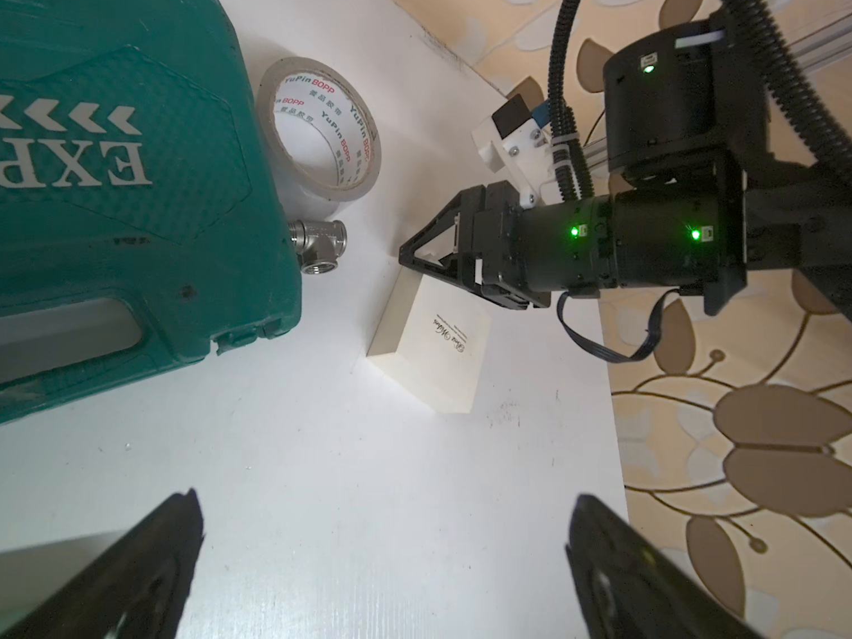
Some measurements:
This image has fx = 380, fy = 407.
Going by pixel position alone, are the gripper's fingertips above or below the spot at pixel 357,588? The gripper's fingertips appear above the spot at pixel 357,588 in the photo.
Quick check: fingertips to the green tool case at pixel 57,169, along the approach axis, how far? 9.2 cm along the approach axis.
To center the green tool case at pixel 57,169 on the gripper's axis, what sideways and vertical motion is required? It's 12.9 cm left and 6.4 cm up.
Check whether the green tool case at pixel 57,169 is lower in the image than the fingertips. No.
